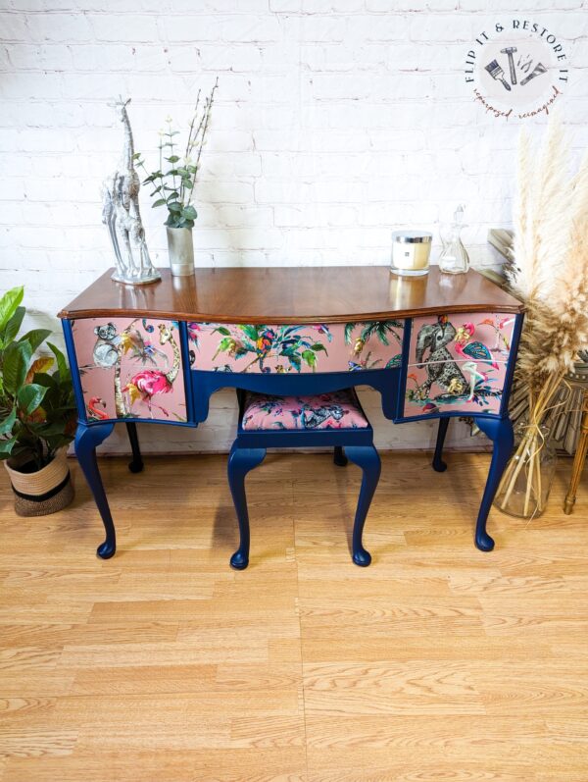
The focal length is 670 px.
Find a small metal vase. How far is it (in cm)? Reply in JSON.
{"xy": [180, 251], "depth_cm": 191.9}
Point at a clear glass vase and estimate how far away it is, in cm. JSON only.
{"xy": [527, 473], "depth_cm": 208.6}
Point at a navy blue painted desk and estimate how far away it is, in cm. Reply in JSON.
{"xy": [291, 353], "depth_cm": 167.5}
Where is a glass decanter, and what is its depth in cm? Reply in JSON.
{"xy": [454, 246], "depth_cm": 195.1}
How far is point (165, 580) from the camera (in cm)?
187.4
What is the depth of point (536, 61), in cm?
193.3
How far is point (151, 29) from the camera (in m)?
1.874
